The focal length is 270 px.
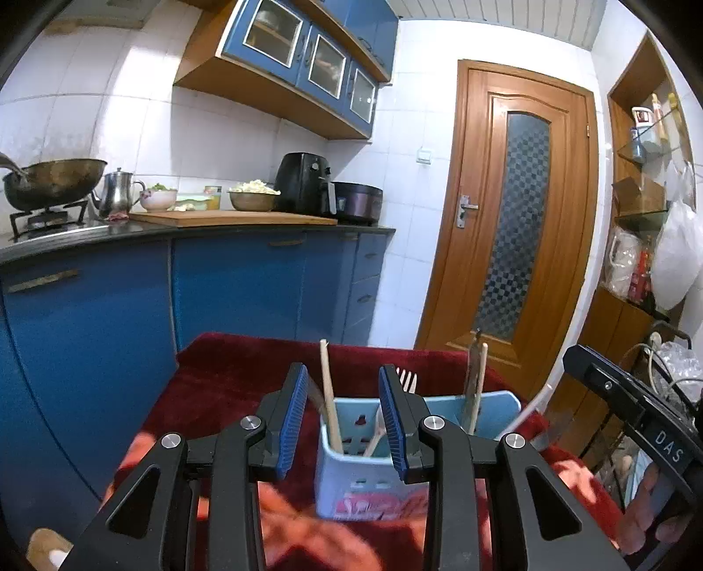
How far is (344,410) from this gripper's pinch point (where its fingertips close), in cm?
9.7

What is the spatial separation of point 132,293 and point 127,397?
232mm

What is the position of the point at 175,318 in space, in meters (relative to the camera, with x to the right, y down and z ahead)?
(-0.376, 0.039, 0.517)

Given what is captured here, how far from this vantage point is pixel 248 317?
73.2 cm

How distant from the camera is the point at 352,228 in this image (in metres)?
1.07

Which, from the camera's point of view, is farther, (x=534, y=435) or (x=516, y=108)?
(x=516, y=108)

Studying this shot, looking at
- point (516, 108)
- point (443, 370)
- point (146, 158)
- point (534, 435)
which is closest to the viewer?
point (534, 435)

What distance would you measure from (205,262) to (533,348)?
1589 mm

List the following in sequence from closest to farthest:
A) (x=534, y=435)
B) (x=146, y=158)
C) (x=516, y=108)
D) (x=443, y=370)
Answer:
(x=534, y=435) → (x=443, y=370) → (x=146, y=158) → (x=516, y=108)

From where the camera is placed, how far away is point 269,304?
2.617 feet

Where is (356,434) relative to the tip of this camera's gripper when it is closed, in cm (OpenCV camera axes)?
(1.0, 8.5, 9.2)

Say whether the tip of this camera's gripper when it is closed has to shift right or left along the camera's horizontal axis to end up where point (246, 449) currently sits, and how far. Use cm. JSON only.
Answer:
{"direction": "left", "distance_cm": 2.8}

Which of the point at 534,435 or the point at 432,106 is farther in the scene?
the point at 432,106

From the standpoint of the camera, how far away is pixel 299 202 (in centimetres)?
107.7

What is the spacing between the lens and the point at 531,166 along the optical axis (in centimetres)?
106.2

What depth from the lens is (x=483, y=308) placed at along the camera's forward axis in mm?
1372

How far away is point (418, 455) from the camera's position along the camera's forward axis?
0.07 meters

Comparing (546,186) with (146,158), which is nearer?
(146,158)

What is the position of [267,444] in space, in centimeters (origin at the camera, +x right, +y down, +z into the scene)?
(-2.3, 4.2, 7.0)

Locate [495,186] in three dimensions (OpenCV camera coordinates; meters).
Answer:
(0.795, -0.605, 1.190)

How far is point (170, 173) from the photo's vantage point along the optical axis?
79.1 cm

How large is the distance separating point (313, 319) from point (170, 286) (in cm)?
62.5

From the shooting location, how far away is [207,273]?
0.57 metres

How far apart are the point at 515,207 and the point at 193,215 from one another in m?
1.43

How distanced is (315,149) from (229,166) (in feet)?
2.16

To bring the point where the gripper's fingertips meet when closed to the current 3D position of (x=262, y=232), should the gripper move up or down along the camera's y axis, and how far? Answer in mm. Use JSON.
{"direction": "up", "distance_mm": 216}

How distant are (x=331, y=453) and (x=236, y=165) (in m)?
1.24
